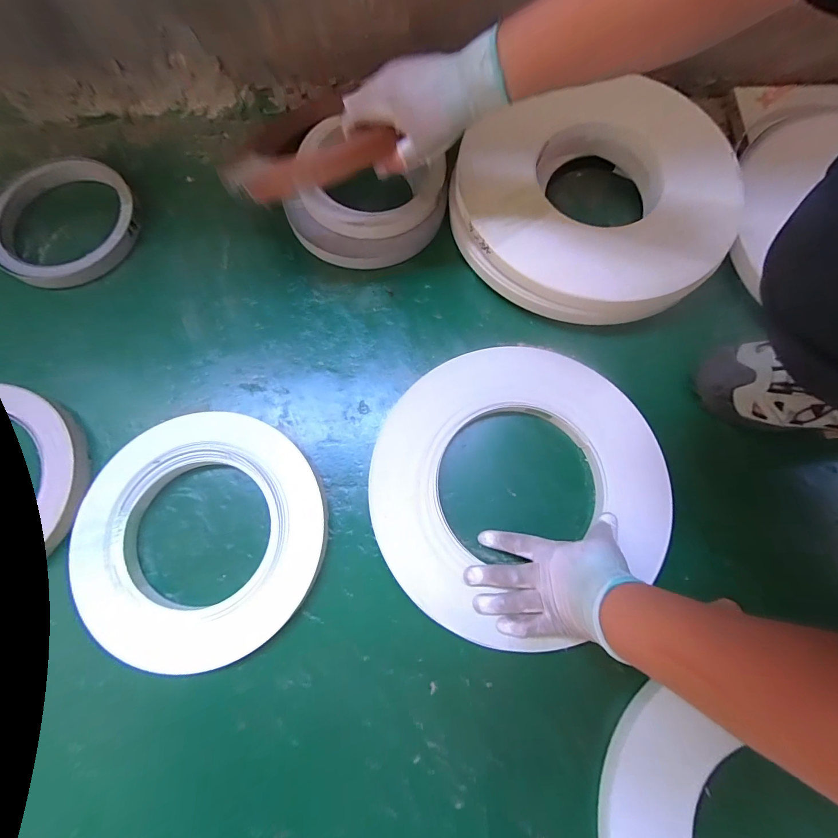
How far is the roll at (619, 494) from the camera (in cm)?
46.3
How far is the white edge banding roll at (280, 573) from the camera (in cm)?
45.1
